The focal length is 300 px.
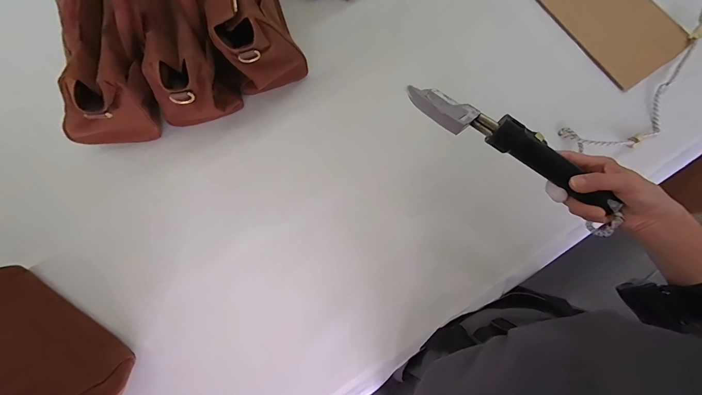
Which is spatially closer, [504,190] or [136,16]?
[136,16]

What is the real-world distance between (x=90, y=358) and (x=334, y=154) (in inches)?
17.09

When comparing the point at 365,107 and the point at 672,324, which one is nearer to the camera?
the point at 672,324

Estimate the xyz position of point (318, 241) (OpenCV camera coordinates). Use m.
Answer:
(-0.057, 0.076, 0.524)

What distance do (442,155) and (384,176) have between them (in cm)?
10.2

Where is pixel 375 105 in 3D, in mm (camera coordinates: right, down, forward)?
(40, -151, 500)

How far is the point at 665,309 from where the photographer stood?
33.7 cm

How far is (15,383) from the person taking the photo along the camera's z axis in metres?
0.33

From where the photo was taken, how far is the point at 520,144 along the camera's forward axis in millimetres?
358

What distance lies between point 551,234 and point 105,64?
650 mm

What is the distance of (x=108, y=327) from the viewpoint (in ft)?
1.44

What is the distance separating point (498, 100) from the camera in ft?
1.92

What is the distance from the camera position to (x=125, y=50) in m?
0.40

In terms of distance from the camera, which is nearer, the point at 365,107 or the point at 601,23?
the point at 365,107

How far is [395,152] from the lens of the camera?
51.8cm

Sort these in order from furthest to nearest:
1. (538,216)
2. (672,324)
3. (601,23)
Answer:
1. (601,23)
2. (538,216)
3. (672,324)

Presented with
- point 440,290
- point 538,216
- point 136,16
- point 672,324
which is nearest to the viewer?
point 672,324

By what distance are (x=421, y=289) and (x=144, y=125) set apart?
519mm

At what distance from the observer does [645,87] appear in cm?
58.2

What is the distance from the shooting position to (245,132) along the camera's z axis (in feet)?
1.70

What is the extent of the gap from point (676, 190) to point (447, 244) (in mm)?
884

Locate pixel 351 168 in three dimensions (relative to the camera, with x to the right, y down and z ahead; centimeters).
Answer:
(0.1, -5.0, 53.4)

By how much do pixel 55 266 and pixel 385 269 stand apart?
532 mm
